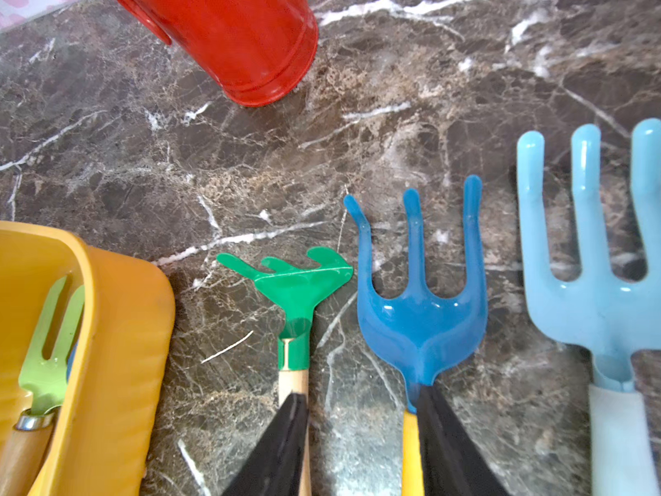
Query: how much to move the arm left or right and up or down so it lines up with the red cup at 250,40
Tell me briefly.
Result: Approximately 2.9 in to the left and 4.7 in up.
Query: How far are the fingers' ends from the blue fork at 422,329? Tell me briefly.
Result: roughly 2.6 in
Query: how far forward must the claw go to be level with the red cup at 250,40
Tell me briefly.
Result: Looks like 6.1 in.
